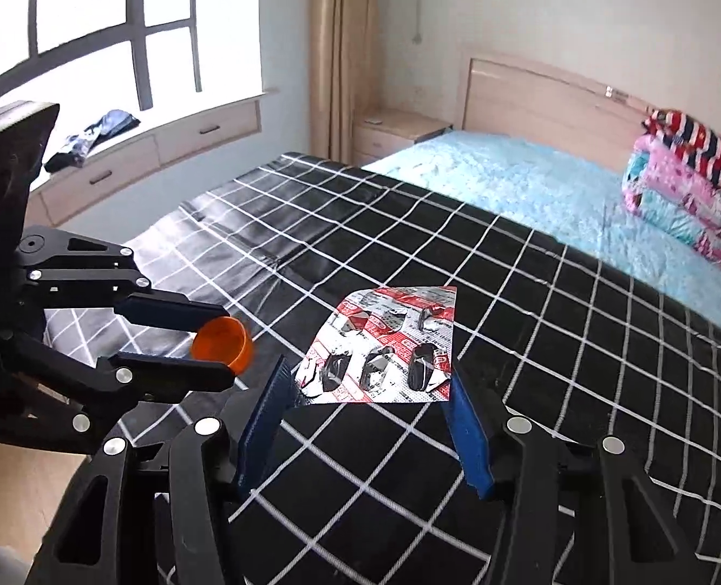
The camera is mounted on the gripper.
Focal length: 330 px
Say the depth of the spot at (x=157, y=85). In mm, please. -> Roughly 1371 mm.
In this picture, how far from the camera is the spot at (x=289, y=223), in mm? -> Around 377 mm.
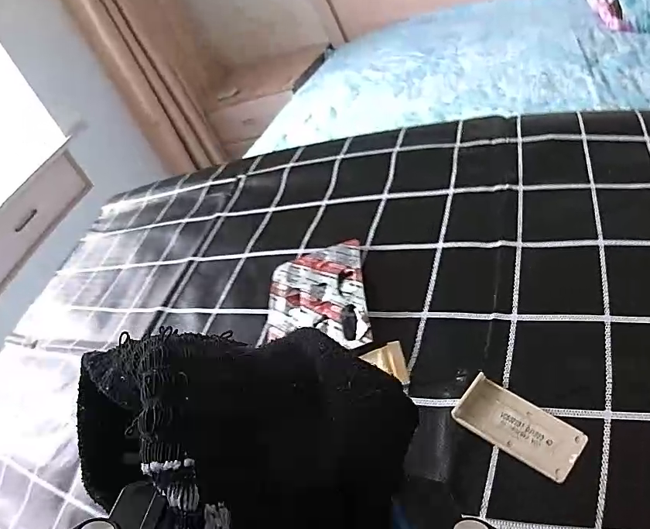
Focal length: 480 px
Say the depth of the spot at (x=135, y=220). In mm, please. -> Roughly 464 mm.
In this picture, how far from the camera is the spot at (x=221, y=42), in mm? -> Around 1991 mm.
